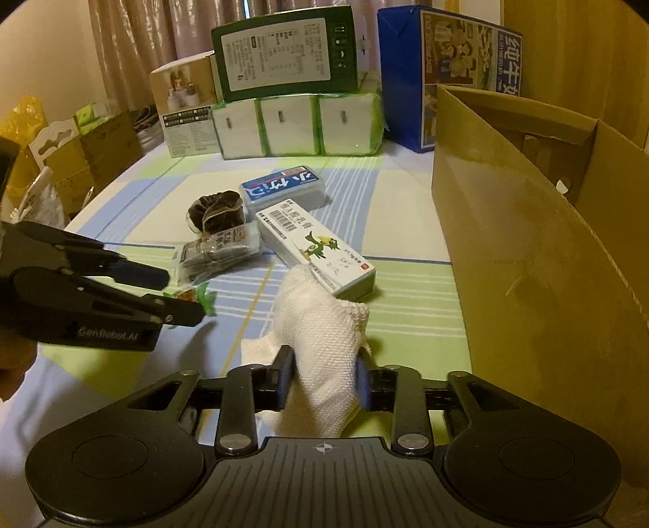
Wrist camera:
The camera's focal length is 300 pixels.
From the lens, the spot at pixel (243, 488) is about 4.4 cm away.
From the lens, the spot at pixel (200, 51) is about 110.3 cm away.
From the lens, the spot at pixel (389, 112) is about 42.7 cm away.
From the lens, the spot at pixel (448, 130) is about 22.1 cm away.
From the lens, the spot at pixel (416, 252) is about 26.4 cm away.
